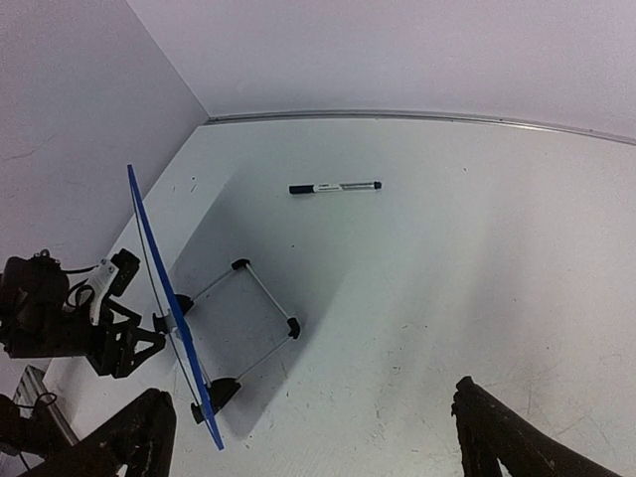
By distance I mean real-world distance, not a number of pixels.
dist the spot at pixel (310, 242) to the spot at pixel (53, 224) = 52.4 cm.
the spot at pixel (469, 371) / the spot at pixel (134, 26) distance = 86.7 cm.
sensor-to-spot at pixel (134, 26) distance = 59.1 cm.
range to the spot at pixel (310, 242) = 45.4 cm.
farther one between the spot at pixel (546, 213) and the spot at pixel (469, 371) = The spot at pixel (546, 213).
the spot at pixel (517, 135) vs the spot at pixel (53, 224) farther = The spot at pixel (53, 224).
